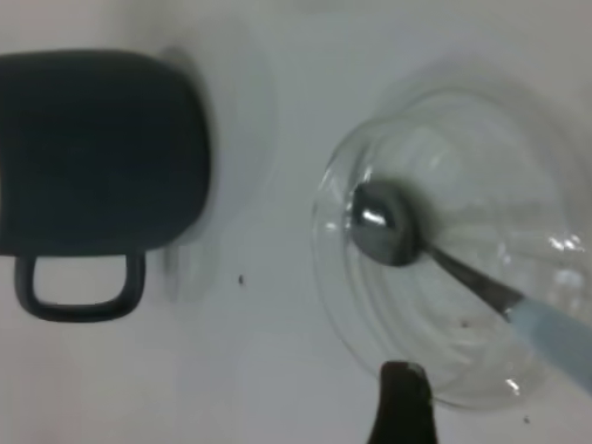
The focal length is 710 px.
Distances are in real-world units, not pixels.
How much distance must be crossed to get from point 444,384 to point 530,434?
30 mm

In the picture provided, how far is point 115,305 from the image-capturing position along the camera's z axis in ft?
1.119

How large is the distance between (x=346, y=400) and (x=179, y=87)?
0.151m

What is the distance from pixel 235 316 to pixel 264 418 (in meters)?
0.044

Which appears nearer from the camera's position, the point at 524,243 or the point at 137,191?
the point at 524,243

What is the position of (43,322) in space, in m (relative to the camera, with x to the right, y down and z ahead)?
(-0.195, 0.078, 0.561)

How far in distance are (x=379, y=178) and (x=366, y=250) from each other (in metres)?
0.023

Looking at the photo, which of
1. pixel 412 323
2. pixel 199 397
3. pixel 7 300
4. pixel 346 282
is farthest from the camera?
pixel 7 300

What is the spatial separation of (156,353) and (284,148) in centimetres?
16.9

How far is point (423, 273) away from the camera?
0.210 metres

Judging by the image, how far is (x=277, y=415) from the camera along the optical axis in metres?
0.286

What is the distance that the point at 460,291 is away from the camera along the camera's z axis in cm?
19.9

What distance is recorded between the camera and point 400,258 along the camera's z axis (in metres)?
0.208

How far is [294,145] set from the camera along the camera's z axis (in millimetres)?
258

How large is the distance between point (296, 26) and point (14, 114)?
0.109 metres

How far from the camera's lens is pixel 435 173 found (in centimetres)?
20.2

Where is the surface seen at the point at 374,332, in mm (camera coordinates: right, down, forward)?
(26, 36, 231)

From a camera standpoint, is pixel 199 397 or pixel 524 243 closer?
pixel 524 243

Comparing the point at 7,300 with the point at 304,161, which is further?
the point at 7,300

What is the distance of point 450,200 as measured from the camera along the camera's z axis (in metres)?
0.198

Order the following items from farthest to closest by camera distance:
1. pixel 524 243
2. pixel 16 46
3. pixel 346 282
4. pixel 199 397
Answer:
pixel 16 46 → pixel 199 397 → pixel 346 282 → pixel 524 243

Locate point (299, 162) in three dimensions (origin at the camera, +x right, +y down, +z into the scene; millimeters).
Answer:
(1, -22, 257)

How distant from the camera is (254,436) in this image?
0.303 meters
